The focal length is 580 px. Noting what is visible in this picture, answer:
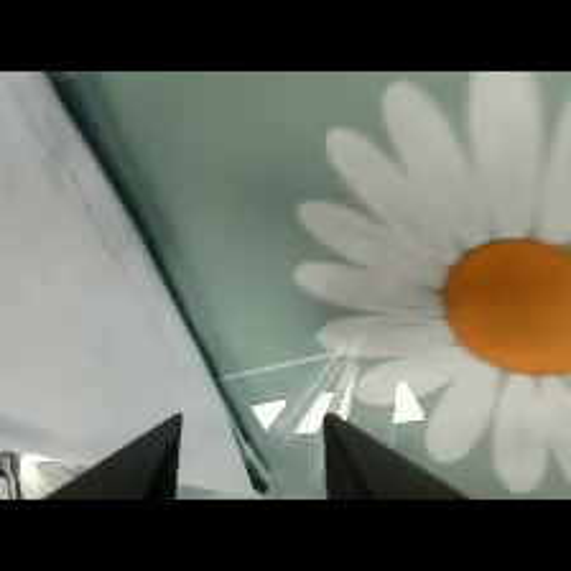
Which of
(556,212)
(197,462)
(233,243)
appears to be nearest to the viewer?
(556,212)

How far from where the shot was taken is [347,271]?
17.6cm

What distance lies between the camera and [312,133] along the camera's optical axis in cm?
15.6

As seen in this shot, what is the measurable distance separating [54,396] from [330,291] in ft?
0.606

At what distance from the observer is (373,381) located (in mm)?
196

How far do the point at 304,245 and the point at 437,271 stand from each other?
4.0cm

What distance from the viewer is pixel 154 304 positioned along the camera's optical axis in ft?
0.754

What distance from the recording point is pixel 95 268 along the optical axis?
236mm

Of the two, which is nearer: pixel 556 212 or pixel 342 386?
pixel 556 212

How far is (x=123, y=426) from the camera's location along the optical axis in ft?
0.954

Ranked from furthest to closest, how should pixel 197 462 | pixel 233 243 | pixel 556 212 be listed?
1. pixel 197 462
2. pixel 233 243
3. pixel 556 212

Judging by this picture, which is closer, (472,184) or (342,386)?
(472,184)

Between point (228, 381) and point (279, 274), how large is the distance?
6.2cm

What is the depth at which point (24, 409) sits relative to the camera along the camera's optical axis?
330mm

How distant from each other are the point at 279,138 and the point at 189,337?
0.094 metres

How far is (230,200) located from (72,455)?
0.213 meters

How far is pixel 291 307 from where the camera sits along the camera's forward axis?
196 mm

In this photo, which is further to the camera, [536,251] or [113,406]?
[113,406]

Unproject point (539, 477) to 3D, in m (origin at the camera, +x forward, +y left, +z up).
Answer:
(0.183, -0.091, -0.050)

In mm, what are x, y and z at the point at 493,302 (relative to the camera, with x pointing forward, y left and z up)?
(151, -63, 4)

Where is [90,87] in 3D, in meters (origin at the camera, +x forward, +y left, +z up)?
(0.186, 0.050, 0.073)

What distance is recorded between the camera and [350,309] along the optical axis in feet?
0.604

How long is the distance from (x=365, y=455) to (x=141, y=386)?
0.440ft
